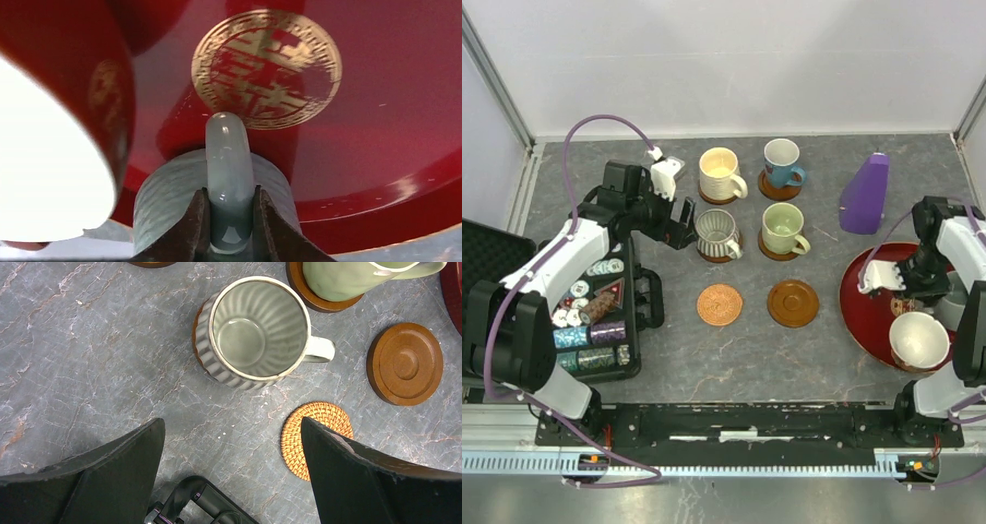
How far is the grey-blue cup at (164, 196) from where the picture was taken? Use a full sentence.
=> From the lens, the grey-blue cup at (164, 196) is about 0.181m away.
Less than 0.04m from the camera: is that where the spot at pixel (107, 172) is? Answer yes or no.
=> No.
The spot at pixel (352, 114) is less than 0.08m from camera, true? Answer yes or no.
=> No.
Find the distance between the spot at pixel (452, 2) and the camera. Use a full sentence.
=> Measured from the camera, the spot at pixel (452, 2) is 0.134m away.
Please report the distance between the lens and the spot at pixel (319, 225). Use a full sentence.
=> Seen from the camera, the spot at pixel (319, 225) lies at a depth of 0.256m.
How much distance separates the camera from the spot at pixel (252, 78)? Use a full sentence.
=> The range from the camera to the spot at pixel (252, 78) is 0.174m.
